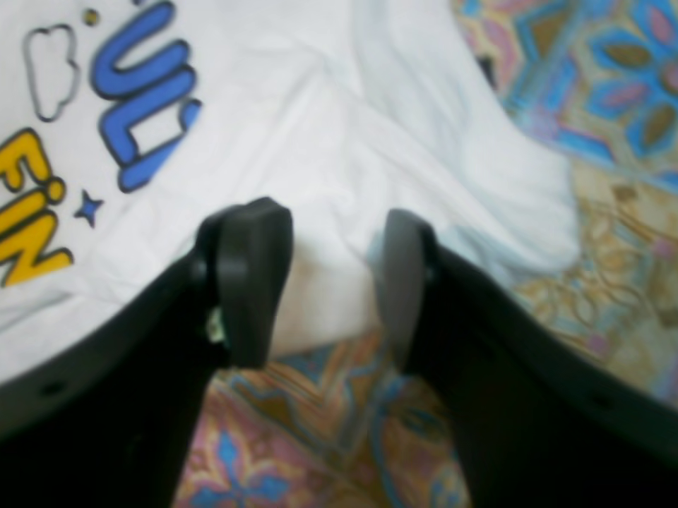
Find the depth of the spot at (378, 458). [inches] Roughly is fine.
Approximately 7 in
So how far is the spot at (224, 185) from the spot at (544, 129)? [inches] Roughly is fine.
Approximately 6 in
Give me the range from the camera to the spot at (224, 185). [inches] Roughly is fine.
Approximately 8 in
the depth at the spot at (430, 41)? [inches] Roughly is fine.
Approximately 7 in
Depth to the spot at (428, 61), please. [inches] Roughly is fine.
Approximately 7 in
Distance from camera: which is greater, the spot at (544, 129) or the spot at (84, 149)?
The spot at (84, 149)
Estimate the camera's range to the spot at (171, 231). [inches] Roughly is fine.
Approximately 9 in
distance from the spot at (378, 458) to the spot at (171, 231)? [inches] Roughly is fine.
Approximately 6 in
